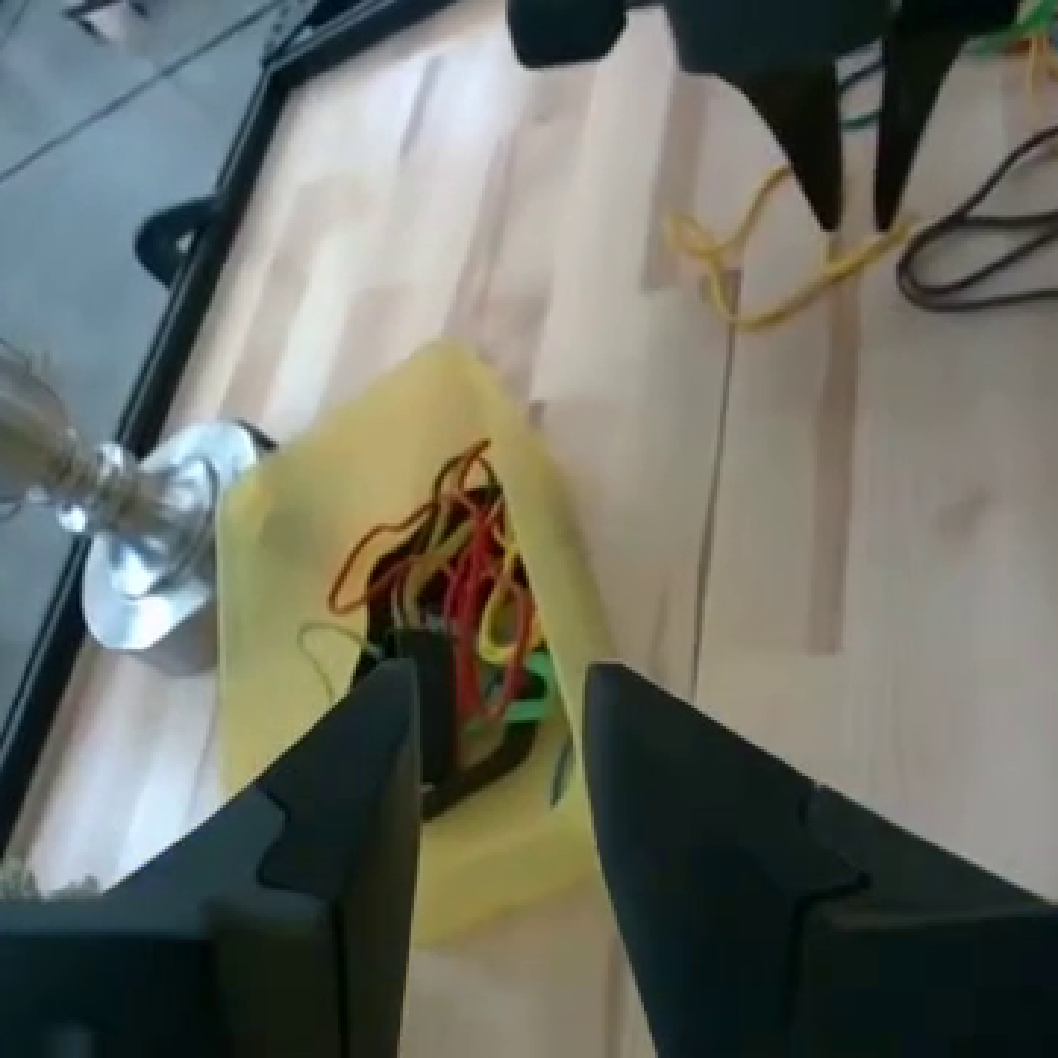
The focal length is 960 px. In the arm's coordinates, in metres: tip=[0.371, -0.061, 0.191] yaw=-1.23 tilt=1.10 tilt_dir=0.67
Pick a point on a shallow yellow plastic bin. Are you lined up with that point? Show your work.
Shallow yellow plastic bin: at (345, 474)
Going straight down, the gripper lands at: (855, 998)
Offset right in the image ~ -0.138 m
Offset up in the image ~ 0.207 m
Image right, in the arm's axes = (cos(yaw), sin(yaw)) = (cos(-1.23), sin(-1.23)) = (0.334, -0.942)
Image up, in the arm's axes = (-sin(yaw), cos(yaw)) = (0.942, 0.334)
Move = offset right * image right + offset up * image up = -0.138 * (0.334, -0.942) + 0.207 * (0.942, 0.334) = (0.149, 0.199) m
Target = tip + move = (0.371, -0.061) + (0.149, 0.199) = (0.520, 0.138) m
Distance to move = sqrt(0.149**2 + 0.199**2) = 0.249 m
Lined up (within 0.02 m)? 0.249 >= 0.02, so no
